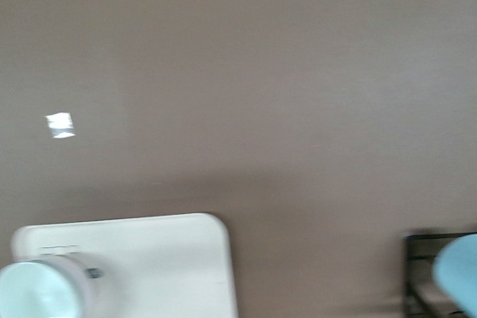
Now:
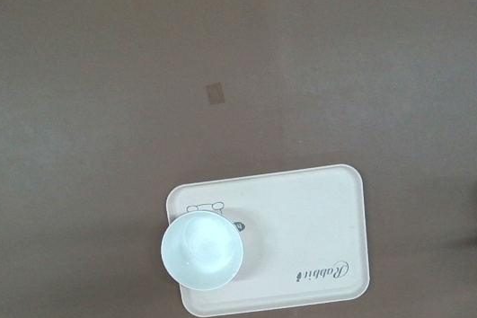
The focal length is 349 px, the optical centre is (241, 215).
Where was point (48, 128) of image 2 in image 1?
out of view
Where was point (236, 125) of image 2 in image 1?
[85, 162]
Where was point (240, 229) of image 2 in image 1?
[94, 276]
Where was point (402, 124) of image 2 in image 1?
[277, 167]
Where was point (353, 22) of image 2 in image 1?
[212, 42]
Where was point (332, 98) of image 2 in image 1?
[191, 134]
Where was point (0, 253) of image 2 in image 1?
out of view
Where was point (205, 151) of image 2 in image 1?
[54, 189]
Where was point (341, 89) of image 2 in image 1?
[201, 123]
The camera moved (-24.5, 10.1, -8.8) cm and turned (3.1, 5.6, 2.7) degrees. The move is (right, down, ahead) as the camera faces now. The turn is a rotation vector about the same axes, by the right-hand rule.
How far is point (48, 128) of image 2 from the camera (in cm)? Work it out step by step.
Same point in image 1: out of view, so can't triangulate
Depth by eye ≈ 53.1 cm
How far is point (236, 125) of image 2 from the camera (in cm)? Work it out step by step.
Same point in image 1: (85, 162)
Lens distortion: small
With the camera's turn undone = (85, 162) rotated by (-3.1, -5.6, -2.7) degrees = (41, 188)
Shift in x = 41 − 236 = -195 px
Pixels from centre = 41 − 241 = -200 px
Depth = (focal length × move right − pixels from centre × move ahead) / shift = (349 × (-24.5) − (-200) × (-8.8)) / (-195) = (-8550.5 − 1760) / (-195) = -10310.5 / (-195) = 52.9 cm
